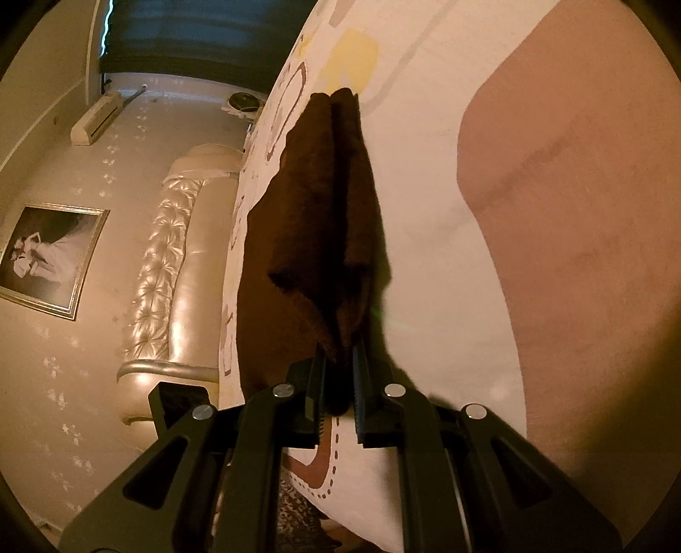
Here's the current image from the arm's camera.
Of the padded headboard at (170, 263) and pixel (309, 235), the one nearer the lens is pixel (309, 235).
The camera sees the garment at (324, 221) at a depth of 0.14 m.
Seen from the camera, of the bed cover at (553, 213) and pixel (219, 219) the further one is pixel (219, 219).
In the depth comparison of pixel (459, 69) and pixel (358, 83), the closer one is pixel (459, 69).
